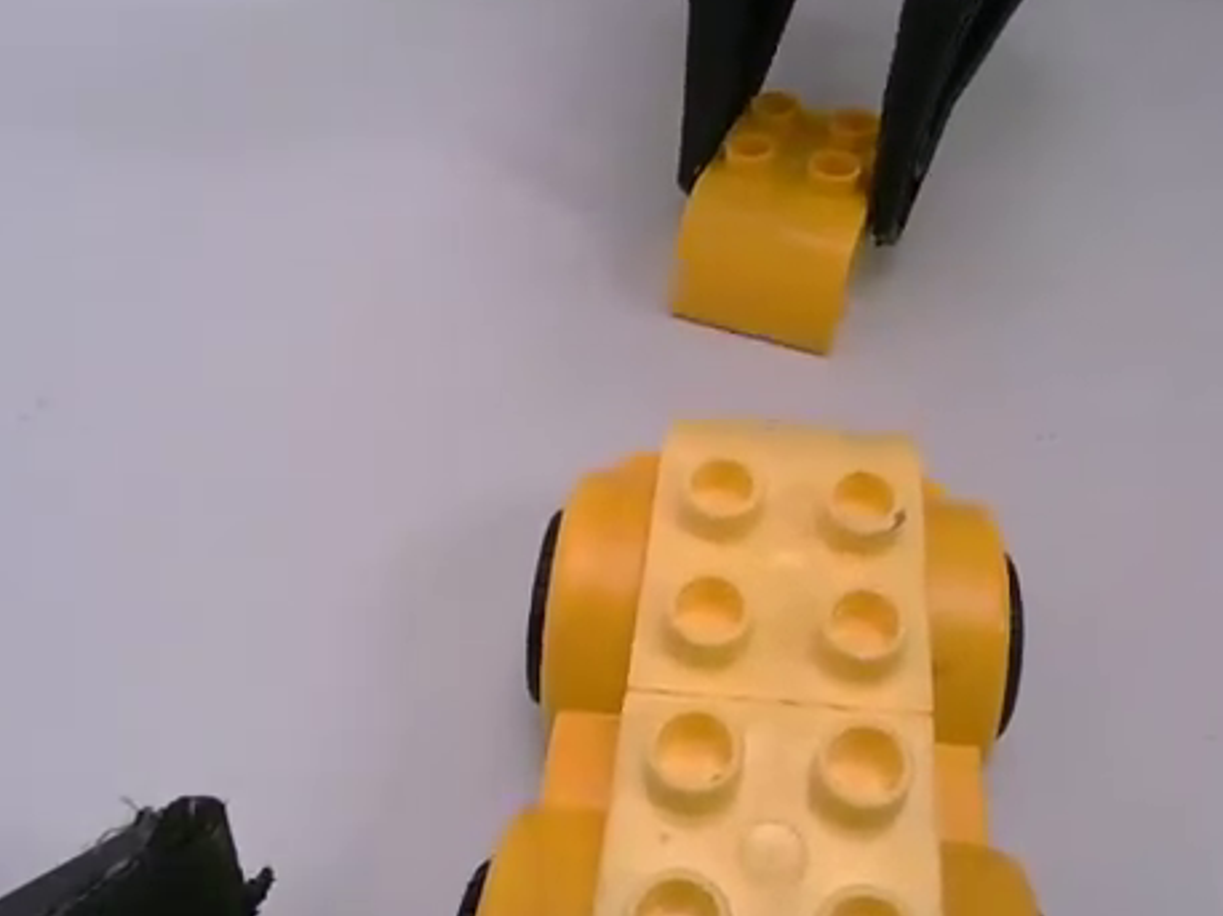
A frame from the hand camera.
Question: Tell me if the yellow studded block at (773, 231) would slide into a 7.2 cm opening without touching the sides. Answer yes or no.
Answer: Yes.

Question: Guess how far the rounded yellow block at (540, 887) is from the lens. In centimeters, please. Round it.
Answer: I'd say 10 cm.

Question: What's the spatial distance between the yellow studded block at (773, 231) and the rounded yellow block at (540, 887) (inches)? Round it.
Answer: Estimated: 5 in.

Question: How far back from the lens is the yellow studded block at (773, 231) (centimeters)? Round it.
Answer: It's about 19 cm away.

